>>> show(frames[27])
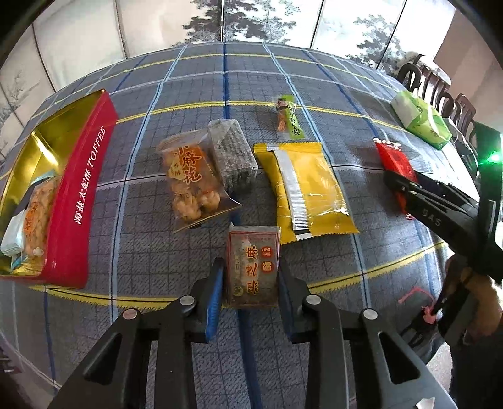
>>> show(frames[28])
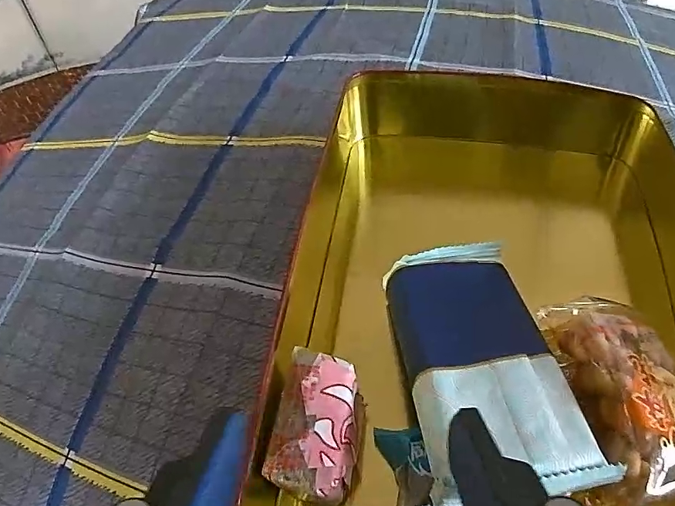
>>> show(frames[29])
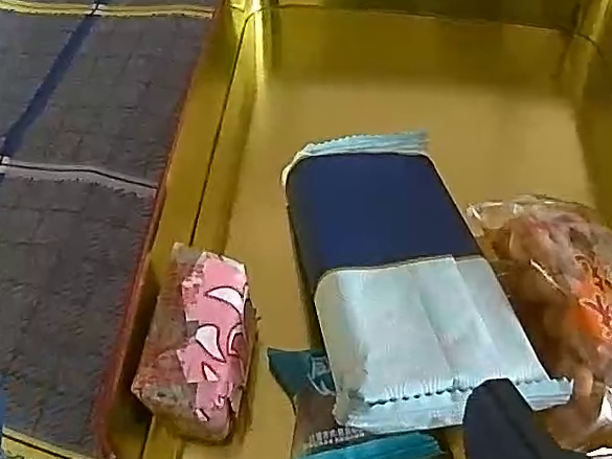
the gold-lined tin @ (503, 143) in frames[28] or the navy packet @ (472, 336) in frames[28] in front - The navy packet.
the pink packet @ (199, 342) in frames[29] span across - 3.0 cm.
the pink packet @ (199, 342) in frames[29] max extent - 5.3 cm.
